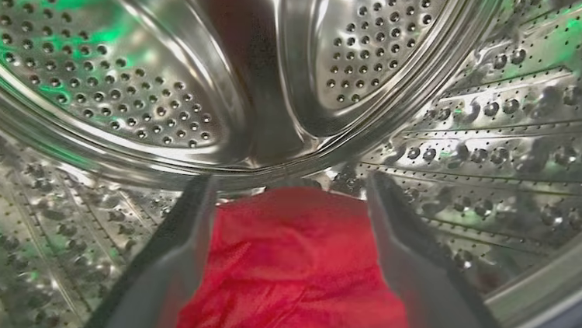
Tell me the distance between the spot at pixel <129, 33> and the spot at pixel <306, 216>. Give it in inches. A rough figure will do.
10 in
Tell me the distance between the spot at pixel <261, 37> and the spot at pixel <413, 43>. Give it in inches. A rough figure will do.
6 in
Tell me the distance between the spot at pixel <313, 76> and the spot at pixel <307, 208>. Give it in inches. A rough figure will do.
8 in
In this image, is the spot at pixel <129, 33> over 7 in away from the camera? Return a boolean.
True
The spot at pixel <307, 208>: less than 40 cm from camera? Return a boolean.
True
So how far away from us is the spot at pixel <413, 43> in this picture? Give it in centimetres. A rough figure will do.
40 cm
